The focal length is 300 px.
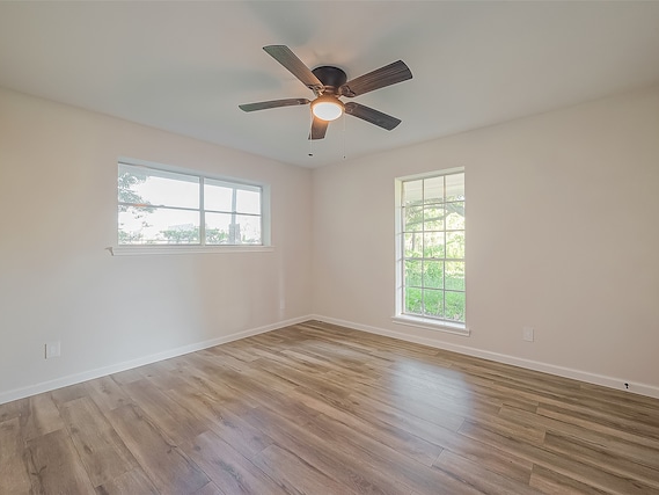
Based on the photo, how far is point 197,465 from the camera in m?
1.71

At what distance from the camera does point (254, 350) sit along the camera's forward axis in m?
3.58

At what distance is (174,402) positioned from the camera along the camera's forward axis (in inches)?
94.4

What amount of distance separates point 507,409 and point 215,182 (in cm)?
391

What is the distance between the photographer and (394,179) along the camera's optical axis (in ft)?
13.0

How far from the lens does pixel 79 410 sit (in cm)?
230

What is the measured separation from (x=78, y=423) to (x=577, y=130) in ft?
15.3

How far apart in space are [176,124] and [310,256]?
2686 millimetres

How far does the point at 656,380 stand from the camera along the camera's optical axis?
236 centimetres

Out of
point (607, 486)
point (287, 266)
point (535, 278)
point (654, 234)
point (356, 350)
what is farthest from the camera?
point (287, 266)

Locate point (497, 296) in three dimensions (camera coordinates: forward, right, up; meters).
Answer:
(3.15, 1.80, -0.52)

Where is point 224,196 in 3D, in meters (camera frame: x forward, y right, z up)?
(4.03, -1.41, 0.68)

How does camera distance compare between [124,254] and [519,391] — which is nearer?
[519,391]

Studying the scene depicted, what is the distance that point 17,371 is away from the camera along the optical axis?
8.22ft

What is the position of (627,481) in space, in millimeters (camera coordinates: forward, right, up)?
(1525, 1557, -1223)

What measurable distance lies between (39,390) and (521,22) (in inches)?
175

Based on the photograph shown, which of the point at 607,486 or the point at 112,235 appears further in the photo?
the point at 112,235

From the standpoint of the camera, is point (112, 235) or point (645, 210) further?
point (112, 235)

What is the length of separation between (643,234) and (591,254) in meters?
0.37

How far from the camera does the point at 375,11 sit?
1632 mm

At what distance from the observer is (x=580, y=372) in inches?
105

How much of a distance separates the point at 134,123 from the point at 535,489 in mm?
4277

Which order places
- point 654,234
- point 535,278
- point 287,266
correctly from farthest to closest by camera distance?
point 287,266
point 535,278
point 654,234
